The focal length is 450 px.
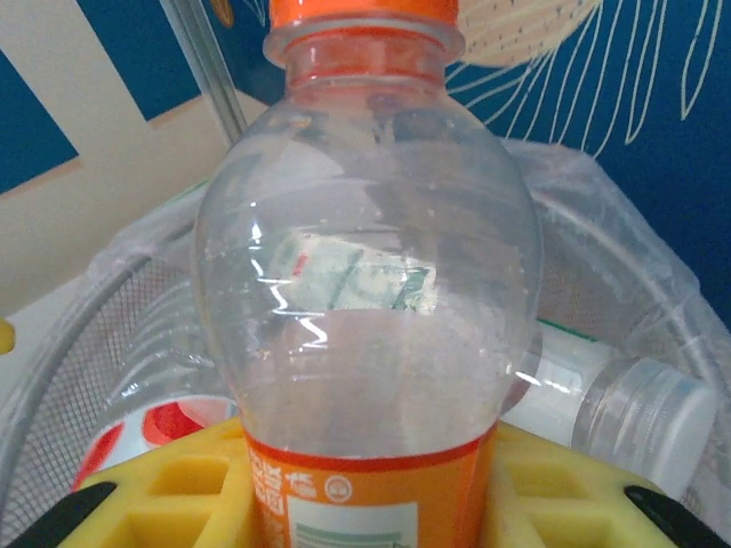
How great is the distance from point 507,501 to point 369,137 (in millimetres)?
58

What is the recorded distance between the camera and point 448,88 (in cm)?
35.9

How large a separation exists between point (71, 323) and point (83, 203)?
58.8 centimetres

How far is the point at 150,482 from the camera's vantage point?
2.63 inches

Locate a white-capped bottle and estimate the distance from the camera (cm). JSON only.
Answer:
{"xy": [640, 424], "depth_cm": 12.6}

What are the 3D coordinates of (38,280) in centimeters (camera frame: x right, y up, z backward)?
(-49.9, -0.9, -68.2)

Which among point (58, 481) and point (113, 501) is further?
point (58, 481)

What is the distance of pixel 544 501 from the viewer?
0.06 m

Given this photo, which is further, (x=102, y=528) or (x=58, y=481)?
(x=58, y=481)

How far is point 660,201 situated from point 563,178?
0.400 ft

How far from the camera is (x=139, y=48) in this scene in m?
0.63

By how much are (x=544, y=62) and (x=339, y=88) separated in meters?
0.26

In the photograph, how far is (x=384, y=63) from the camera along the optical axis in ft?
0.23

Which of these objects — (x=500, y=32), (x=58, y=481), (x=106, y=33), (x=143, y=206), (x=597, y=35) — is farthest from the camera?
(x=143, y=206)

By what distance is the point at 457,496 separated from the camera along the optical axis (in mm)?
60

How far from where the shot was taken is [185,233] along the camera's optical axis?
0.778 feet

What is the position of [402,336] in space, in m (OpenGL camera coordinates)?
(0.005, -0.008, -0.061)

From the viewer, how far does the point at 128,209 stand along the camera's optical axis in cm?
73.4
